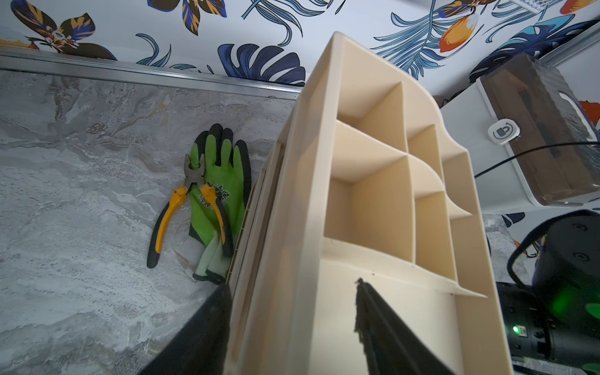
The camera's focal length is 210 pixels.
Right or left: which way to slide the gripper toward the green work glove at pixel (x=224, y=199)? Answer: Left, judging by the image.
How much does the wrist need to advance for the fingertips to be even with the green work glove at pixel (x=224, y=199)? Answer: 8.7 in or so.
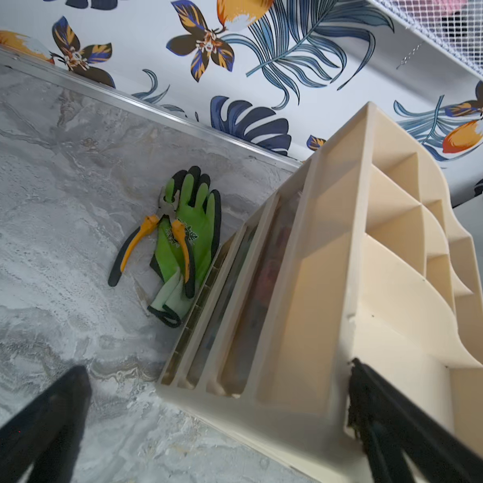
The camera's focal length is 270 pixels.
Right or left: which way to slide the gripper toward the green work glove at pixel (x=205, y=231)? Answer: Left, judging by the image.
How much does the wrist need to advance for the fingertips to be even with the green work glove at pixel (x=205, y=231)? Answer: 12.1 in or so.
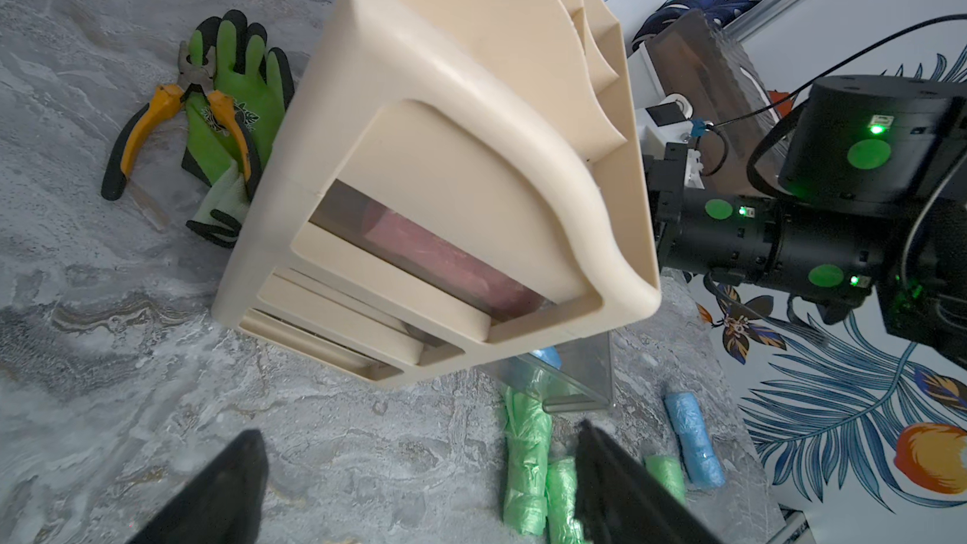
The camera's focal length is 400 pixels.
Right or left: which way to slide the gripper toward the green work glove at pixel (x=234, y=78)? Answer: Left, judging by the image.
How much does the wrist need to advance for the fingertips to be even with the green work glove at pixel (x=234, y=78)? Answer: 13.1 in or so.
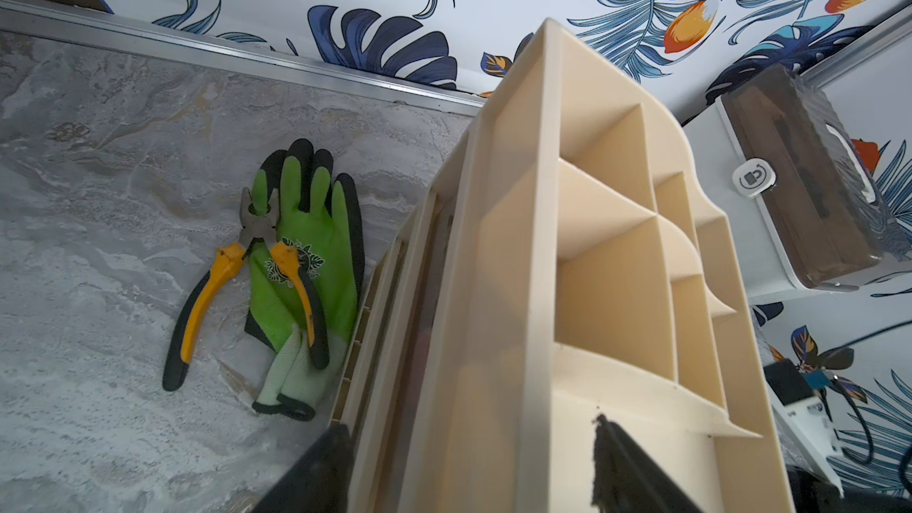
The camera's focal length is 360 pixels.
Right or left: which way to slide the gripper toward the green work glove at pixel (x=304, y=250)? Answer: Left, judging by the image.
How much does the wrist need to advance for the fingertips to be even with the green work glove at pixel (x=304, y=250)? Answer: 8.8 in or so.
